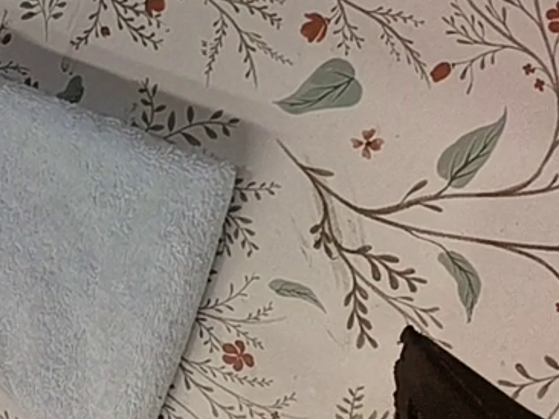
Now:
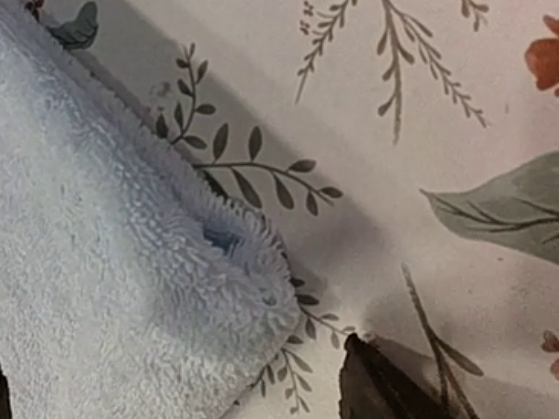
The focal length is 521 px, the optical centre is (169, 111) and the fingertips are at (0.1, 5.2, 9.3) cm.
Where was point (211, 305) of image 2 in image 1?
[192, 170]
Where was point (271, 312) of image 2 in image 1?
[222, 165]
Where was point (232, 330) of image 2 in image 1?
[205, 179]
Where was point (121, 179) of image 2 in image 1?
[130, 135]
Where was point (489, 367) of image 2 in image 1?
[335, 169]
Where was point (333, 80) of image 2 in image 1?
[222, 70]
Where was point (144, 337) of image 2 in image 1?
[157, 216]
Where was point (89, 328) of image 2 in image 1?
[112, 255]
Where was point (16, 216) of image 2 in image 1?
[40, 218]
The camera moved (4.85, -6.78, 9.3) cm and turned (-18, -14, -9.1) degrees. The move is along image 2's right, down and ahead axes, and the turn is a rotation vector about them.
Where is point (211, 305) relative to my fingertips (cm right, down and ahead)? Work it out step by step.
Match in image 1: (192, 170)
Lens distortion: small
With the camera's turn undone = (192, 170) rotated by (18, 14, 9.1) degrees = (329, 17)
Parallax in y = 17 − 305 = -288 px
Pixels from centre = 17 − 111 = -94 px
Depth = (focal length × move down − pixels from centre × move ahead) ÷ parallax = (521 × (-6.78) − (-94) × 9.3) ÷ (-288) = (-3532.38 − (-874.2)) ÷ (-288) = -2658.18 ÷ (-288) = 9.2 cm
Right of the camera ≈ 0.8 cm
Down from the camera ≈ 3.6 cm
From the fingertips = (right, down, depth) − fingertips = (0.8, 3.6, 9.2) − (0.1, 5.2, 9.3) = (0.7, -1.6, -0.1) cm
Would closing now pinch that exact spot? maybe
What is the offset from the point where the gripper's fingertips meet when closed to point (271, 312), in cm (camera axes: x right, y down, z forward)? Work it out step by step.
Match in image 1: (222, 165)
Lens distortion: significant, but it mostly cancels in the depth
With the camera's turn undone = (222, 165) rotated by (18, 14, 9.1) degrees = (363, 17)
Parallax in y = 17 − 312 = -295 px
Pixels from centre = 17 − 111 = -94 px
Depth = (focal length × move down − pixels from centre × move ahead) ÷ parallax = (521 × (-6.78) − (-94) × 9.3) ÷ (-295) = (-3532.38 − (-874.2)) ÷ (-295) = -2658.18 ÷ (-295) = 9.0 cm
Right of the camera ≈ 1.9 cm
Down from the camera ≈ 3.7 cm
From the fingertips = (right, down, depth) − fingertips = (1.9, 3.7, 9.0) − (0.1, 5.2, 9.3) = (1.8, -1.5, -0.3) cm
Would closing now pinch that exact spot? maybe
